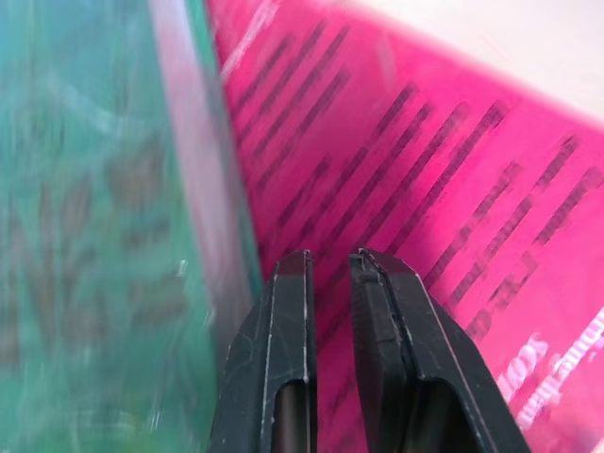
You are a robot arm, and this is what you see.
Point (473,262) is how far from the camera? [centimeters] The camera is 9.8 cm from point (473,262).
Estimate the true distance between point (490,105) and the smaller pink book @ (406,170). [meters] Just about 0.029 m.
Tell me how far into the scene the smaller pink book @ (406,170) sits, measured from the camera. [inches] About 4.2 in from the camera.
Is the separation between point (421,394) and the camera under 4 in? Yes.
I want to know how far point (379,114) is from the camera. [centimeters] That's 11.0 cm.
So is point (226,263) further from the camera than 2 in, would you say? Yes.
